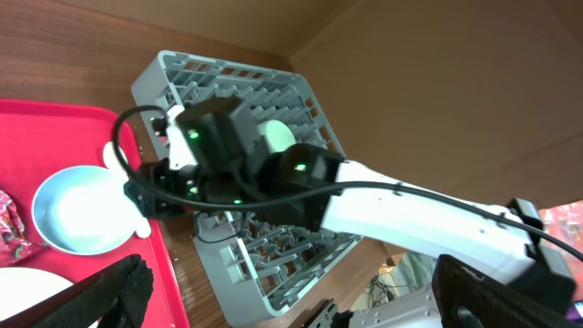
Would the red candy wrapper at <16, 249> sit on the right once the photo is rotated through 180 degrees? -> yes
If the image were rotated 90 degrees clockwise, would the red candy wrapper at <16, 249> be above or below the white spoon at <140, 233>? -> above
